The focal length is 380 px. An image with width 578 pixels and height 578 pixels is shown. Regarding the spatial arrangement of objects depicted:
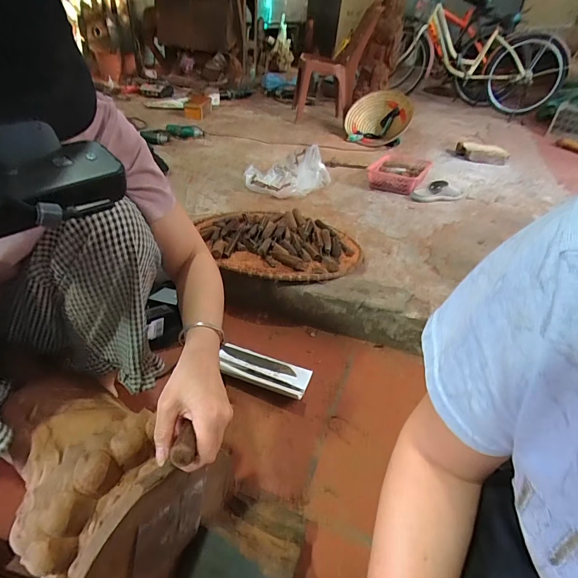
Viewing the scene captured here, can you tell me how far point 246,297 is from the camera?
937mm

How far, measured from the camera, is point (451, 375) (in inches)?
10.47

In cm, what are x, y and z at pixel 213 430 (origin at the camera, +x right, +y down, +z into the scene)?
(-7.8, 14.6, 39.6)

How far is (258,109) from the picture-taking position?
8.847ft

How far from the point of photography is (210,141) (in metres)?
1.96

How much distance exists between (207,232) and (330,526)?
806 millimetres

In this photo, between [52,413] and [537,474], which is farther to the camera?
[52,413]

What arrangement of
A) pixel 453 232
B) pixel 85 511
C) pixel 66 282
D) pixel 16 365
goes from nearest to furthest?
1. pixel 85 511
2. pixel 66 282
3. pixel 16 365
4. pixel 453 232

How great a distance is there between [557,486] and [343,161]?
2.27 metres

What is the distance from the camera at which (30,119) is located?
0.26 m

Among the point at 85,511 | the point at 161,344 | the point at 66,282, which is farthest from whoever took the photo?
the point at 161,344

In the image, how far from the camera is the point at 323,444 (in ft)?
2.28

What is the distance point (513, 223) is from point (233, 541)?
1.55 metres

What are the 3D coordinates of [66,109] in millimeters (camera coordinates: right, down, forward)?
(-173, -140, 299)

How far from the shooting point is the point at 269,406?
751mm

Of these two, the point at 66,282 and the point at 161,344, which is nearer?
the point at 66,282

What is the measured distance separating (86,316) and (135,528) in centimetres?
26.3

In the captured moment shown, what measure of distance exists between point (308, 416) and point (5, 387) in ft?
1.61

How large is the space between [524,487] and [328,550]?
1.436ft

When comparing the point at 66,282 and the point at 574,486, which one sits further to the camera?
the point at 66,282

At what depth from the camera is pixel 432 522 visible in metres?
0.32

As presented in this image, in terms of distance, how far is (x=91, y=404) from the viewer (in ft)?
1.69

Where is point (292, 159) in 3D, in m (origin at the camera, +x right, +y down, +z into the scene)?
(0.013, -0.535, 1.587)
